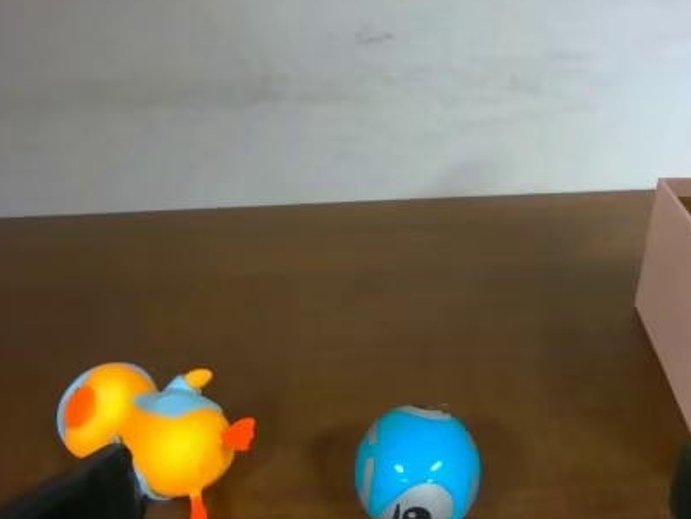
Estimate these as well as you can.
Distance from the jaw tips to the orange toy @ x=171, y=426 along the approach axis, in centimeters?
14.1
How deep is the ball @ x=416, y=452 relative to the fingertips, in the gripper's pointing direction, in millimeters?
114
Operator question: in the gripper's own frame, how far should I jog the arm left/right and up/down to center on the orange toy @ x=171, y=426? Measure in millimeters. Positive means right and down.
-117, 115
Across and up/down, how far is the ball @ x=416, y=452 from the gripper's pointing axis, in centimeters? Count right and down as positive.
0.2, 10.5
